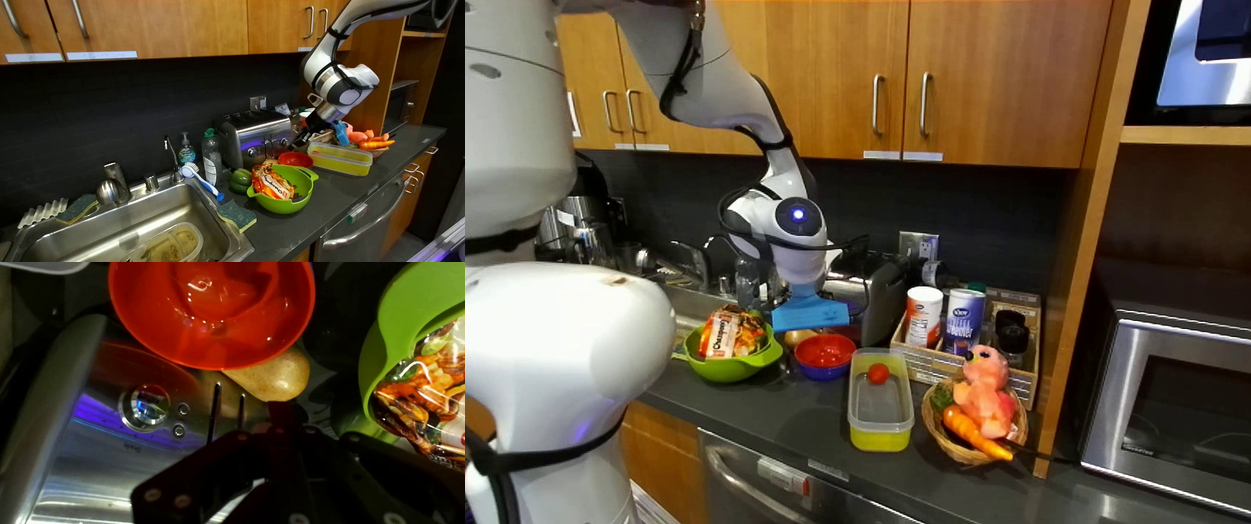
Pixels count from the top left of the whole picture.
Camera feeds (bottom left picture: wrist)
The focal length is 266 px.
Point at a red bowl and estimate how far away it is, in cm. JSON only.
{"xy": [214, 334], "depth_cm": 23.8}
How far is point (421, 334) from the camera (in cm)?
14.1
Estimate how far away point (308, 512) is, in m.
0.071
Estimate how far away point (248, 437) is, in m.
0.121
